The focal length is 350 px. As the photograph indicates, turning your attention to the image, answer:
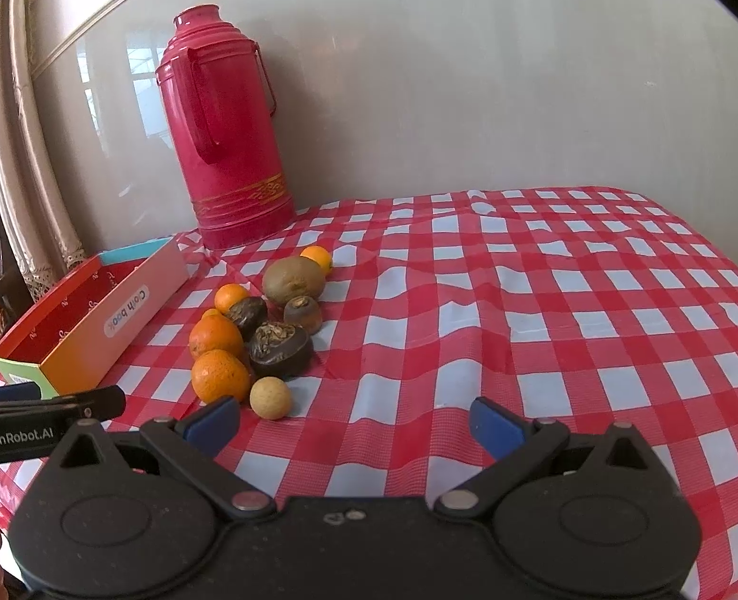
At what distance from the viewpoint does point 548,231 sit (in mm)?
371

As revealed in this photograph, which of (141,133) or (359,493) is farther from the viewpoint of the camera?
(141,133)

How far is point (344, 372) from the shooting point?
23.9 cm

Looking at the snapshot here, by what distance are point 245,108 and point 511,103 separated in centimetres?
39.5

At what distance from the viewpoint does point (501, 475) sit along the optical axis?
0.06 metres

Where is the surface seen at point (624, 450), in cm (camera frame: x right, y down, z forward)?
(6.6, 3.8, 6.8)

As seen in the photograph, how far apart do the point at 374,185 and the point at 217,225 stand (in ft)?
0.85

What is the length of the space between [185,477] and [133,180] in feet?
2.57

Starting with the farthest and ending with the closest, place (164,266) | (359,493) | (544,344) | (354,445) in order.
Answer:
(164,266), (544,344), (354,445), (359,493)

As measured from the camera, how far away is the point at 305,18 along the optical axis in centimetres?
42.7

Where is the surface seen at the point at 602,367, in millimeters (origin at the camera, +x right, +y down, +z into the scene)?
(157, 43, 197)

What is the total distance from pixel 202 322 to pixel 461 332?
0.612ft

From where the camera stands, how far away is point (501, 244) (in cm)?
36.0

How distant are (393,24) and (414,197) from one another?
0.29 meters

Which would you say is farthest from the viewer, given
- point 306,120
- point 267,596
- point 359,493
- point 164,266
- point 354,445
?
point 306,120

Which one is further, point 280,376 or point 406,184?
point 406,184

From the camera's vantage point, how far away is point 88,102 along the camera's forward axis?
510 mm

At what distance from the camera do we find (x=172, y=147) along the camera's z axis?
56.7 cm

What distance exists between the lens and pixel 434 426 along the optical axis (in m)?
0.17

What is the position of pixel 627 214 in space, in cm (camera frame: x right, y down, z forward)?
(36.6, -12.5, 39.3)

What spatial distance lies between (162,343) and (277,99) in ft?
1.41

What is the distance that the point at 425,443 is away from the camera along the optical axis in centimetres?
16.7
